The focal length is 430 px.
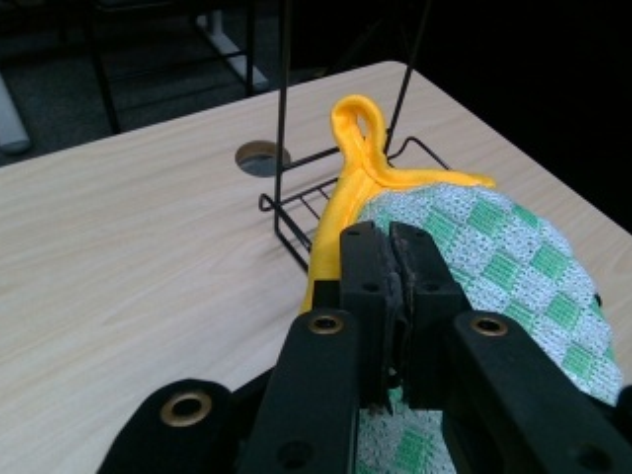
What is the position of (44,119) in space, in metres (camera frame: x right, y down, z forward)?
(-0.800, -0.348, 1.319)

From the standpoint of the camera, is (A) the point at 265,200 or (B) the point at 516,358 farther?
(A) the point at 265,200

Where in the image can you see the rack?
(297, 202)

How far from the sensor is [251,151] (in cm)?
40.3

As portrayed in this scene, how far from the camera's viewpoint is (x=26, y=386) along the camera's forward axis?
10.00 inches

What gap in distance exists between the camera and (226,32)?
167.3cm

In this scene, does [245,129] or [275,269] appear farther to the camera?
[245,129]

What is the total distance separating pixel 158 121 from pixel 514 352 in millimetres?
1443

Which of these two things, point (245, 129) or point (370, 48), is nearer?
point (245, 129)

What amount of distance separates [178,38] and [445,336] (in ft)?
6.099

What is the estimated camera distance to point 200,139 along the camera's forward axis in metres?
0.401

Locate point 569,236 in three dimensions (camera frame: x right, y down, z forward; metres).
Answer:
(0.232, -0.001, 0.374)

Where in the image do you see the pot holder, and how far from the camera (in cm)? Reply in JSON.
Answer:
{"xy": [510, 261], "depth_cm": 13.1}

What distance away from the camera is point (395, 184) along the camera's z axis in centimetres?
15.2

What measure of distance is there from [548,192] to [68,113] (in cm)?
139.6

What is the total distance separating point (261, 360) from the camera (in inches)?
10.89

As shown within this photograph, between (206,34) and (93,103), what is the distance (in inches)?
20.32

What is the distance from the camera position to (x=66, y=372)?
0.855ft

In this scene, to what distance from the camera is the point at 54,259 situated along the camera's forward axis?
30.7cm
